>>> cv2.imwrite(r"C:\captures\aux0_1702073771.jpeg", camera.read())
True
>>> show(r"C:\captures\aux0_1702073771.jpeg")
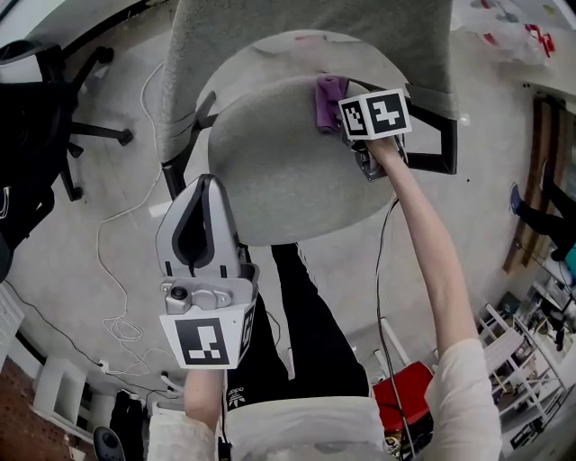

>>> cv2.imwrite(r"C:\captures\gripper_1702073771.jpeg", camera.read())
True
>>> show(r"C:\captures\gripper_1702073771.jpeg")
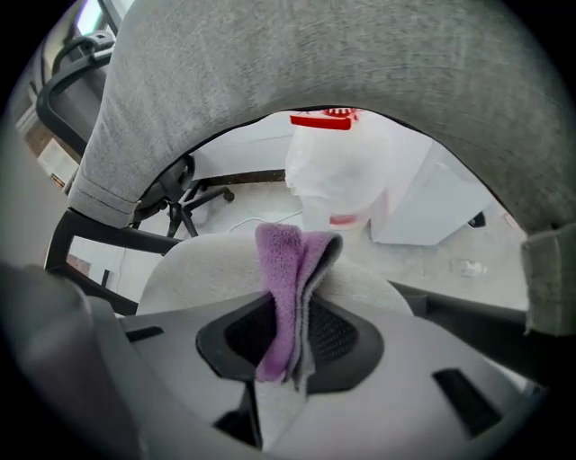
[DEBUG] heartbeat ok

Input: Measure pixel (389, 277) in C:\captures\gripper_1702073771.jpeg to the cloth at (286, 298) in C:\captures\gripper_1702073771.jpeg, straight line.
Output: approx. 58.8 centimeters
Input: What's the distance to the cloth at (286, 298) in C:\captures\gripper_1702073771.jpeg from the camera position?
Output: approx. 8.8 centimeters
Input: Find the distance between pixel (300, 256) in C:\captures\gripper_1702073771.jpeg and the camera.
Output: approx. 9.5 centimeters
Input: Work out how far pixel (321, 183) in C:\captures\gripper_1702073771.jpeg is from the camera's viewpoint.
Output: approx. 28.7 centimeters
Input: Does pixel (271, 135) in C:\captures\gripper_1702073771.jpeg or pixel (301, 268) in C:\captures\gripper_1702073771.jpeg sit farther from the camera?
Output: pixel (271, 135) in C:\captures\gripper_1702073771.jpeg
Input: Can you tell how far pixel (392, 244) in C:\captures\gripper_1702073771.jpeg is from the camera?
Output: approx. 51.9 centimeters
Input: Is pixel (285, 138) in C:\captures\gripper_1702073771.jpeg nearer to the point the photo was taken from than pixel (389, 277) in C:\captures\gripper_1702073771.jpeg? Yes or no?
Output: no
